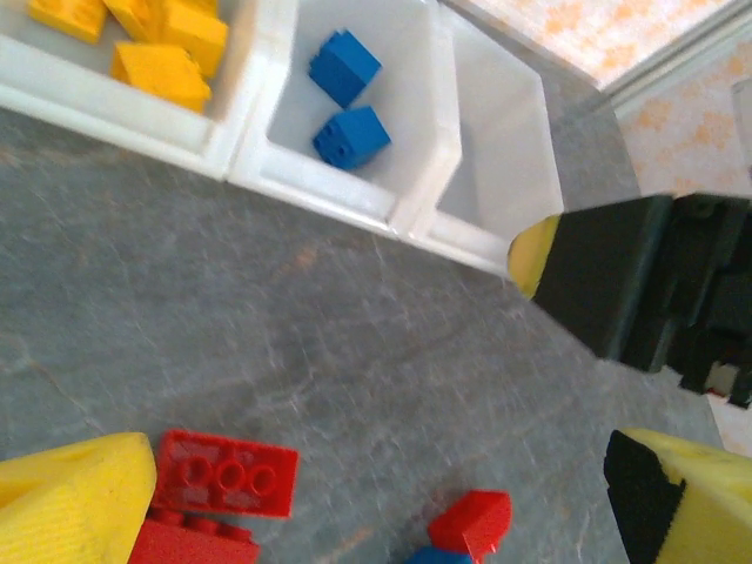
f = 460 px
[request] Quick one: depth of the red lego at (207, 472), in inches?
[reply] 8.2 inches
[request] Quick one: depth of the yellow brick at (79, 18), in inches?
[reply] 9.8 inches
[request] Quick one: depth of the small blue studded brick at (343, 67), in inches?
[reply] 13.2 inches
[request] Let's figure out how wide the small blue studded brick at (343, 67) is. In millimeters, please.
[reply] 41 millimeters
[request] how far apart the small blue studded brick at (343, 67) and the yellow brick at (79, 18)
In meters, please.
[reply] 0.164 meters
